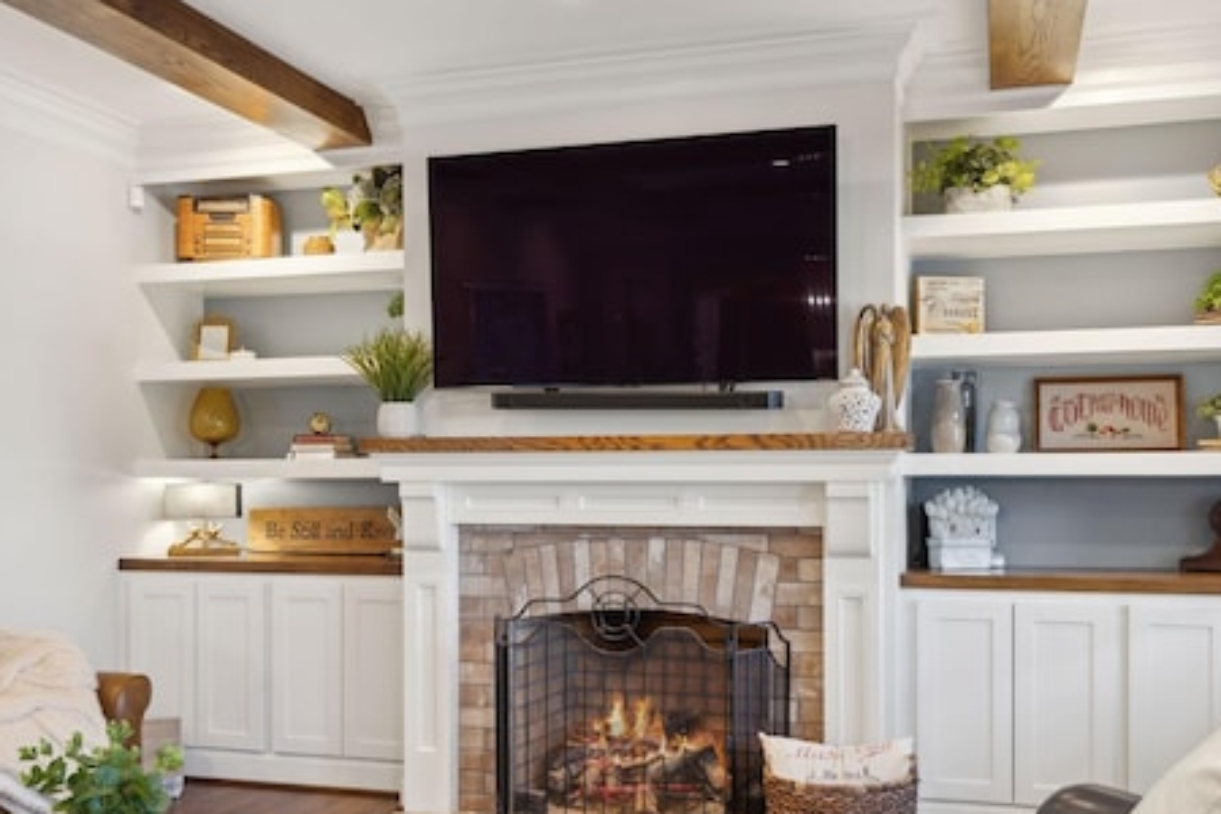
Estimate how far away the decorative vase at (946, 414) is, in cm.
428.5
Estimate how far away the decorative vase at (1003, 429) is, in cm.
425.0
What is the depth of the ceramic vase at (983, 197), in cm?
418.0
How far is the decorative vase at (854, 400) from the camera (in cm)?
384.4
